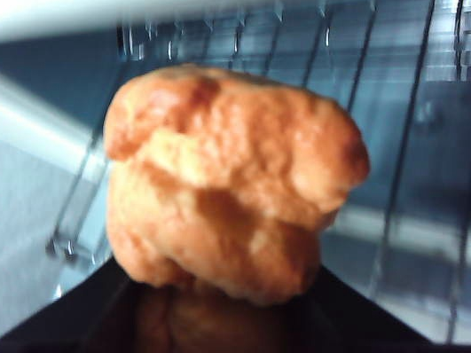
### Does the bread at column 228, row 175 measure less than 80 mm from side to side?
Yes.

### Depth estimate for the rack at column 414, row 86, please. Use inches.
Approx. 8.0 in.

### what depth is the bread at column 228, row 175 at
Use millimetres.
Approx. 70 mm.

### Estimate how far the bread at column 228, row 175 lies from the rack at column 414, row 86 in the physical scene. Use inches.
Approx. 6.7 in.

